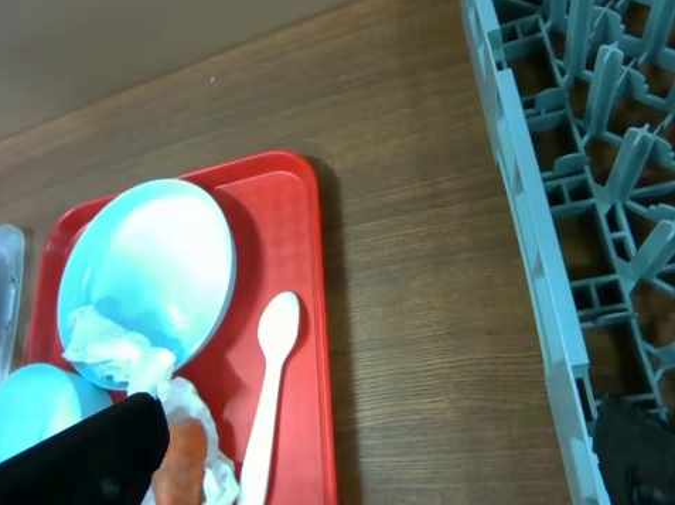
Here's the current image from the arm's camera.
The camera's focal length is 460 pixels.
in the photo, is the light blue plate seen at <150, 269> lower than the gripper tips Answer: Nope.
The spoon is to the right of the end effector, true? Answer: Nope.
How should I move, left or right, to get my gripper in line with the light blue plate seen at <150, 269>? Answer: Left.
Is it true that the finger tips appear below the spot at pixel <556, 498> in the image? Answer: Nope.
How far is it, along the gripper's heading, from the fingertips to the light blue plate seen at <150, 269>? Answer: 29.4cm.
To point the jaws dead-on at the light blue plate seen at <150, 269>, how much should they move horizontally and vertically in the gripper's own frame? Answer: 20.5cm left, 11.7cm down.
